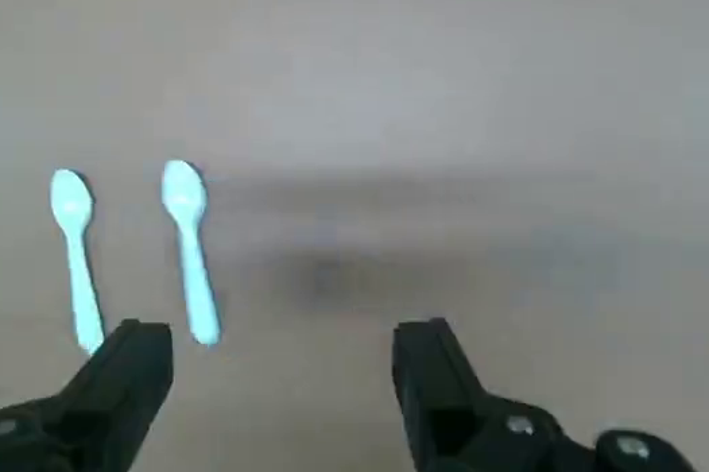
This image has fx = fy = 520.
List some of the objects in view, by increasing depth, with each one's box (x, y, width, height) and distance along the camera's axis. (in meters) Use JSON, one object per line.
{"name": "light blue plastic spoon", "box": [162, 160, 59, 185], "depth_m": 0.440}
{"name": "light blue plastic spoon", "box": [50, 169, 54, 186], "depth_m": 0.442}

